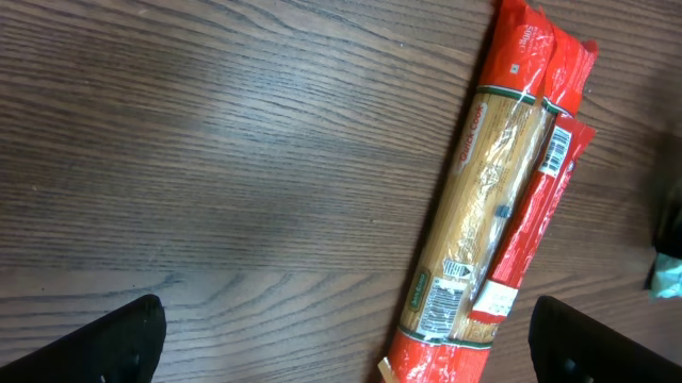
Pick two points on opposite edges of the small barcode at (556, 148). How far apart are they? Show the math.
Physical span ≈ 3.2 cm
Edge pixels: (548, 173), (564, 129)
Span in pixels = √((564 − 548)² + (173 − 129)²) = 47 px
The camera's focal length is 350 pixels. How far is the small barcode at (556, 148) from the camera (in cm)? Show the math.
Distance = focal length × physical span / span in pixels = 350 × 3.2 / 47 = 23.8 cm
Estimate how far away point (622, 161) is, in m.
0.33
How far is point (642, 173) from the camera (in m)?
0.34
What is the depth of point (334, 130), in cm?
21.8
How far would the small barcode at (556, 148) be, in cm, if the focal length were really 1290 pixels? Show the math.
Distance = focal length × physical span / span in pixels = 1290 × 3.2 / 47 = 87.8 cm
